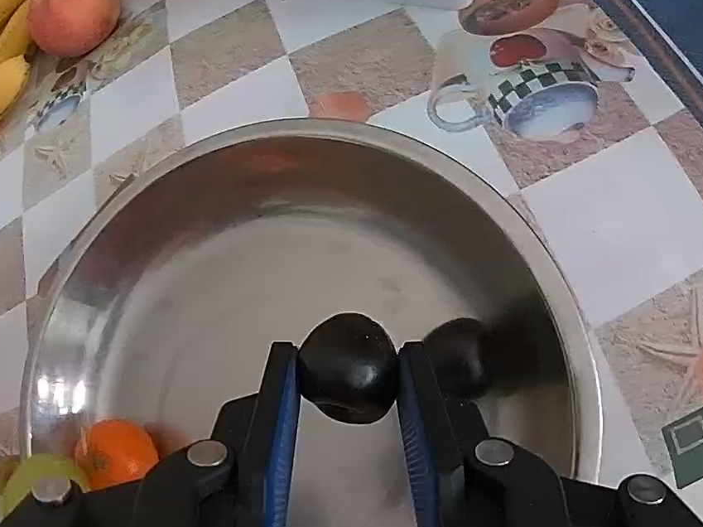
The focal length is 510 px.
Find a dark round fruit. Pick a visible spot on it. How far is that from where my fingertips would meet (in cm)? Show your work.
Where the fingertips would meet: at (346, 367), depth ≈ 12.9 cm
Dark round fruit: at (346, 359), depth ≈ 11.3 cm
Forward = object depth - fingertip depth = 11.3 - 12.9 = -1.6 cm
Right of the fingertips ≈ 0.0 cm
Down from the fingertips ≈ -0.7 cm
Total distance = sqrt(forward^2 + right^2 + down^2) = sqrt((-1.6)^2 + 0.0^2 + (-0.7)^2) = 1.7 cm
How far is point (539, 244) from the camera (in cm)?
14.9
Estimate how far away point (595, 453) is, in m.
0.121
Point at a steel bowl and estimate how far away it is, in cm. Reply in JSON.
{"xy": [268, 228], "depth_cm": 21.6}
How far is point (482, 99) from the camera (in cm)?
21.1
